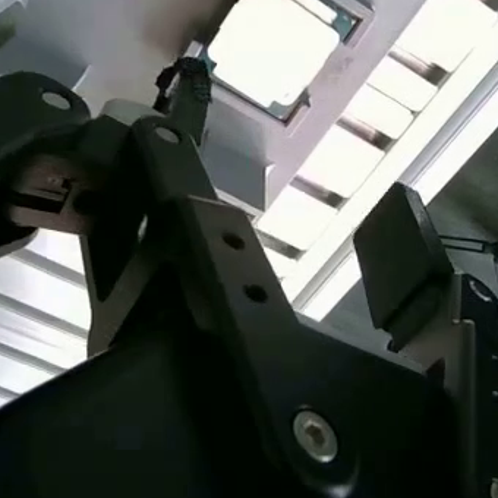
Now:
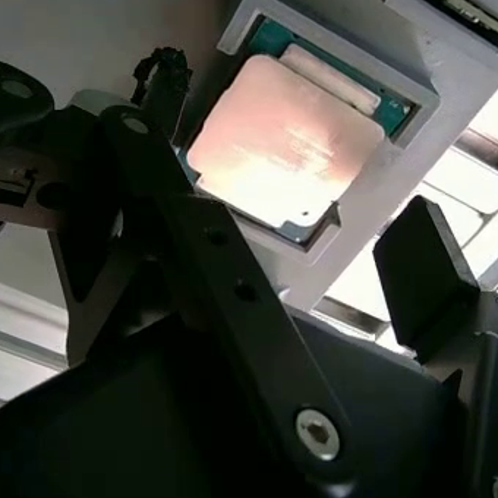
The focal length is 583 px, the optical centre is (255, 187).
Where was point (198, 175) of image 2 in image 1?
[214, 65]
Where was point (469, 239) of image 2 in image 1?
[402, 133]
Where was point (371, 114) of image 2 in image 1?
[330, 24]
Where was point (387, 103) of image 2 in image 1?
[341, 16]
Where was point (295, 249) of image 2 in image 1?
[278, 125]
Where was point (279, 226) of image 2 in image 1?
[268, 106]
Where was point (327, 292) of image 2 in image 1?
[302, 168]
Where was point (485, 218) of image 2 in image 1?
[414, 115]
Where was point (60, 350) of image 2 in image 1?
hidden
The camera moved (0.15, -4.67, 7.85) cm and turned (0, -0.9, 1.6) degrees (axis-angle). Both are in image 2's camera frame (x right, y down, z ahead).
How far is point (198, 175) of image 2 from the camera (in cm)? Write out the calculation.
Match in image 1: (214, 65)
Lens distortion: small
Corrected for the turn = (214, 65) rotated by (0, 0.9, -1.6) degrees = (220, 66)
Disparity in y = 66 - 175 = -109 px
Pixels from centre = 66 - 187 = -121 px
Depth = (focal length * move down - pixels from centre * move ahead) / disparity = (583 * (-4.67) - (-121) * 7.85) / (-109) = (-2722.61 - (-949.85)) / (-109) = -1772.76 / (-109) = 16.3 cm
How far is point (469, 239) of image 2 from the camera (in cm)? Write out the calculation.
Match in image 1: (402, 133)
Lens distortion: small
Corrected for the turn = (402, 133) rotated by (0, 0.9, -1.6) degrees = (410, 129)
Disparity in y = 129 - 239 = -110 px
Pixels from centre = 129 - 187 = -58 px
Depth = (focal length * move down - pixels from centre * move ahead) / disparity = (583 * (-4.67) - (-58) * 7.85) / (-110) = (-2722.61 - (-455.3)) / (-110) = -2267.31 / (-110) = 20.6 cm
